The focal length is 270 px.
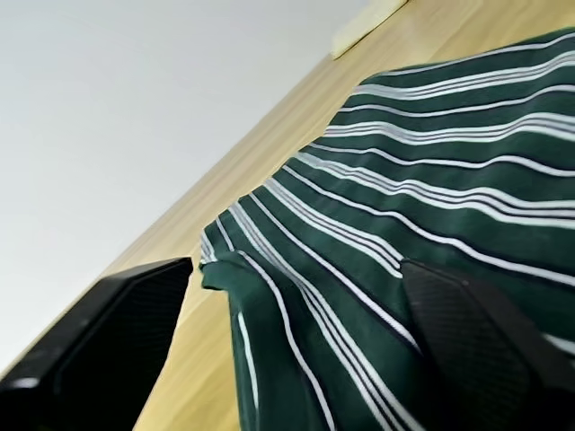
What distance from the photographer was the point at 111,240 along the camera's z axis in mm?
561

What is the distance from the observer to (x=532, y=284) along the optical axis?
8.5 cm

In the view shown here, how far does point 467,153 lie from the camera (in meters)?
0.14

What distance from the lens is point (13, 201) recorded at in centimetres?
47.1

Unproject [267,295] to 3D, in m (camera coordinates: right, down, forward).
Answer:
(-0.011, 0.029, 0.126)

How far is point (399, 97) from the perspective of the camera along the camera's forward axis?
0.683 feet

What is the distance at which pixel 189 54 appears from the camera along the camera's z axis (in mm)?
536

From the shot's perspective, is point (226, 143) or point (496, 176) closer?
point (496, 176)

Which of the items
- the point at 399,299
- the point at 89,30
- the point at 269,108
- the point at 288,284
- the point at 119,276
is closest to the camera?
the point at 119,276

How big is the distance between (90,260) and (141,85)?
0.36m

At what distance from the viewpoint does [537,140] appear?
114 millimetres

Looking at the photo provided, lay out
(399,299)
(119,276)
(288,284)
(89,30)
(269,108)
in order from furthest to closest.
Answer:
(269,108) > (89,30) > (288,284) > (399,299) > (119,276)

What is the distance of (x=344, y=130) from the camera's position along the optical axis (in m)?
0.24

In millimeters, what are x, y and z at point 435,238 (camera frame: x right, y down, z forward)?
(63, 2, 119)

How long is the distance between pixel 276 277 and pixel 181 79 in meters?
0.56

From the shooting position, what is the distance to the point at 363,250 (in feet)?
0.42

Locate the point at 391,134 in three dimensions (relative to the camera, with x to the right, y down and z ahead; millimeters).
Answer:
(70, -69, 190)

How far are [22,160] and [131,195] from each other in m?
0.17

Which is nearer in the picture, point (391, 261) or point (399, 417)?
point (399, 417)

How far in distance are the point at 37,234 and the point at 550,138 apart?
696 mm

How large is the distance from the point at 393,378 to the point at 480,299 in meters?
0.04

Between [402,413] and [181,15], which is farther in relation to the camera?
[181,15]

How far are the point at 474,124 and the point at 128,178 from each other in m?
0.58
